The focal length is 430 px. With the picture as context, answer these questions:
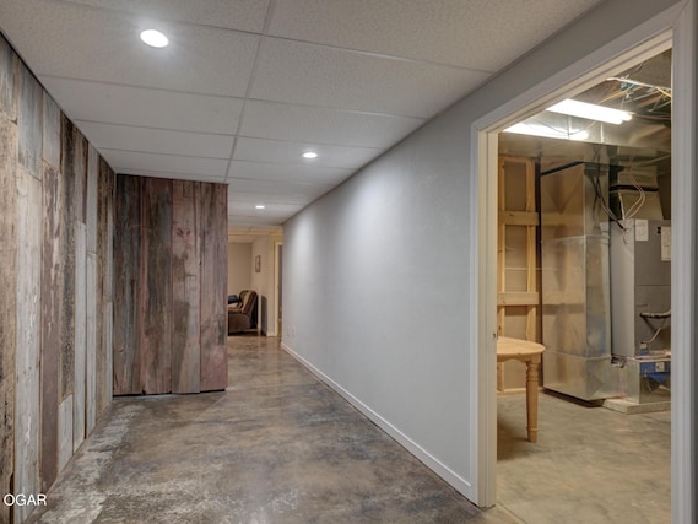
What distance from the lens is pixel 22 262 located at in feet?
6.95

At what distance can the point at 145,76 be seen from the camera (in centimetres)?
225

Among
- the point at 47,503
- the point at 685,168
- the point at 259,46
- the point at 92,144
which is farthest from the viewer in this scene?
the point at 92,144

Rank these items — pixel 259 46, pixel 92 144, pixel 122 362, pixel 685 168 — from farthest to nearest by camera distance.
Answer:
pixel 122 362
pixel 92 144
pixel 259 46
pixel 685 168

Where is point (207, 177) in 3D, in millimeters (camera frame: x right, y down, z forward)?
(-1471, -882, 4517)

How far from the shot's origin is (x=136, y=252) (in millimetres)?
4522

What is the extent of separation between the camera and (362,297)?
4.13m

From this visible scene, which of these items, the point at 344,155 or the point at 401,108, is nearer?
the point at 401,108

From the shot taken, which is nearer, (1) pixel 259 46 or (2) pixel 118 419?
(1) pixel 259 46

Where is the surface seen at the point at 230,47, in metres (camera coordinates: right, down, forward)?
(-0.54, -0.97, 1.96)

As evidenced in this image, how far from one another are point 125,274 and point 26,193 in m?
2.48

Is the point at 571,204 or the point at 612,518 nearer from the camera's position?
the point at 612,518

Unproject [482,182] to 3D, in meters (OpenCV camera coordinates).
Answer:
(0.73, -0.43, 2.37)

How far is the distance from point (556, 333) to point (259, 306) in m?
7.09

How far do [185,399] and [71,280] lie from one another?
1989mm

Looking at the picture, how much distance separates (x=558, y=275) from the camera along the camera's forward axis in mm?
4580

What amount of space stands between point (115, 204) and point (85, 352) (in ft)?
5.74

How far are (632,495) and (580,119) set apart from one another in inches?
106

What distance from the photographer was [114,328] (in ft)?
14.5

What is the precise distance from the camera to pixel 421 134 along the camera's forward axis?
300 cm

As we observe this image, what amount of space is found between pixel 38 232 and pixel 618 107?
3878 millimetres

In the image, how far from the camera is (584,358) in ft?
13.9

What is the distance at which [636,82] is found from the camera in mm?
2678
